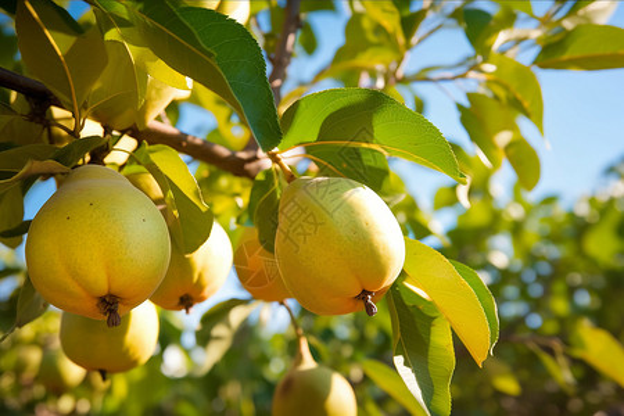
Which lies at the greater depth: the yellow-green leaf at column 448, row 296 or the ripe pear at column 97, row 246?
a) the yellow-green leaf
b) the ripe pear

a) the yellow-green leaf

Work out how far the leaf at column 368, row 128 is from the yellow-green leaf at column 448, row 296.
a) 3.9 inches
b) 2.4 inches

a) 3.9 inches

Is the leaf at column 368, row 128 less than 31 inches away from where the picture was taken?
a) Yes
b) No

a) Yes

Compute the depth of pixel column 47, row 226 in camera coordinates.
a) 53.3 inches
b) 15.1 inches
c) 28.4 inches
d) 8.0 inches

b) 15.1 inches

